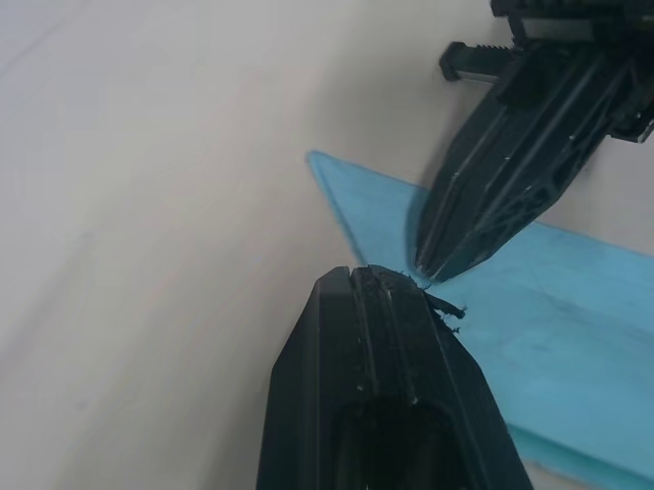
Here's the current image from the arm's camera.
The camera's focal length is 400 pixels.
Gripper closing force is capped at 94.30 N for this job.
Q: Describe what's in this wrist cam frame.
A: Two dark, tapered gripper fingers reach in from the bottom and the upper right, with their tips close together. Under them is a light blue, flat piece that looks like folded cloth, lying on a plain pale surface. The left side of the frame is mostly empty.
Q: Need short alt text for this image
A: Dark gripper fingers over folded blue cloth
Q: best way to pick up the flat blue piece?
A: Pinch it gently at an edge or corner and lift slowly, since it looks thin and soft.
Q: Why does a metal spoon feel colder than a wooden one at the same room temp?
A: Metal conducts heat away from your hand faster than wood does.
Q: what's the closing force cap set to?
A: The closing force is capped at 94.30 N.
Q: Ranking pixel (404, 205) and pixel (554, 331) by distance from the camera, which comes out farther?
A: pixel (404, 205)
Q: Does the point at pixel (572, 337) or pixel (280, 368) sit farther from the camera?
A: the point at pixel (572, 337)
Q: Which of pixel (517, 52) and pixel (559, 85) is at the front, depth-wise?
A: pixel (559, 85)
